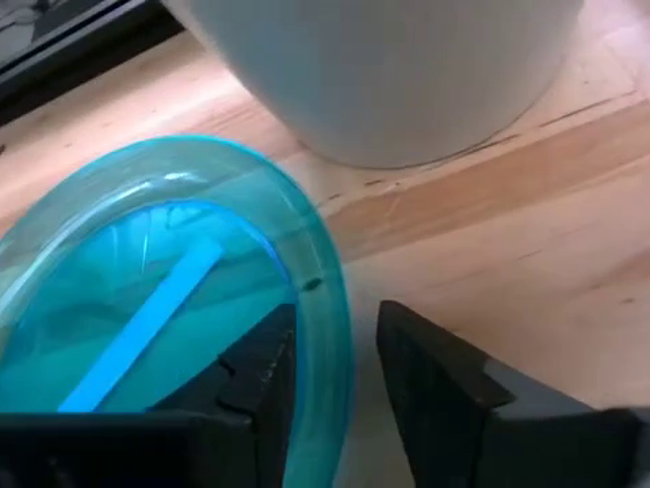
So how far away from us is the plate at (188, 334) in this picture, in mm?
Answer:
The camera sees the plate at (188, 334) at a depth of 135 mm.
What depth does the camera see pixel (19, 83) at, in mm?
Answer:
The estimated depth of pixel (19, 83) from the camera is 211 mm.
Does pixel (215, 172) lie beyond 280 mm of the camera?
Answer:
no
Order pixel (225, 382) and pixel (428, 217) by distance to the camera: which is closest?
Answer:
Of pixel (225, 382) and pixel (428, 217), the one in front from the camera's view is pixel (225, 382).
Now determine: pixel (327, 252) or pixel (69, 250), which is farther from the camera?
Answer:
Between pixel (327, 252) and pixel (69, 250), the greater distance from the camera belongs to pixel (69, 250).
